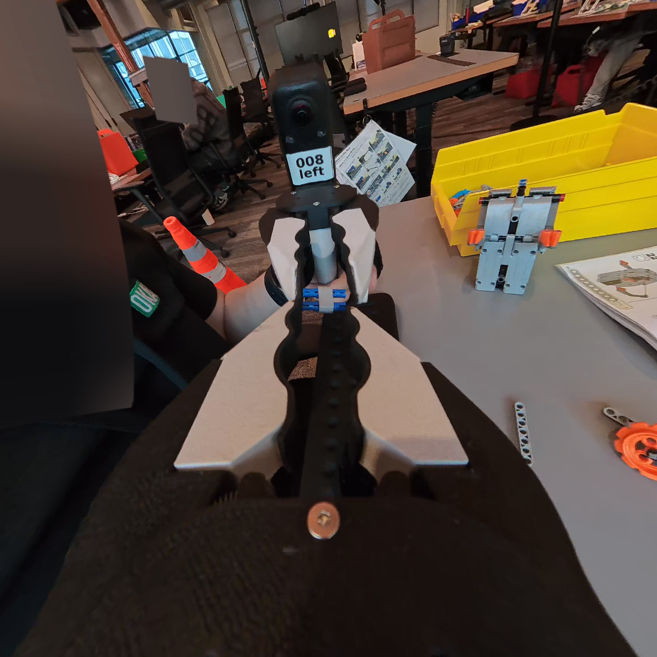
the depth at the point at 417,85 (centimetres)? about 124.6 centimetres
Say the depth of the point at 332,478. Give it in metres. about 0.234 metres
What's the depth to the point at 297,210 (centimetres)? about 22.8 centimetres
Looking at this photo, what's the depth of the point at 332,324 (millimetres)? about 371 millimetres
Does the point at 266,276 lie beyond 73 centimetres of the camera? nope
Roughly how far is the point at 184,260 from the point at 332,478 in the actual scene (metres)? about 2.624 metres
